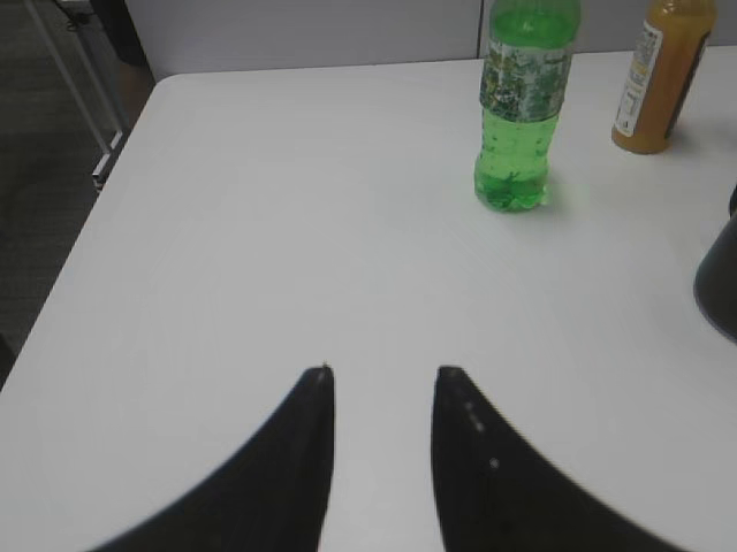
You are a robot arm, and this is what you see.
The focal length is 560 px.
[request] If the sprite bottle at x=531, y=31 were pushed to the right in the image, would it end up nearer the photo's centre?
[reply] no
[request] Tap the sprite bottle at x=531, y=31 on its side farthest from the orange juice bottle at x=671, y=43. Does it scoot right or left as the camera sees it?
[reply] right
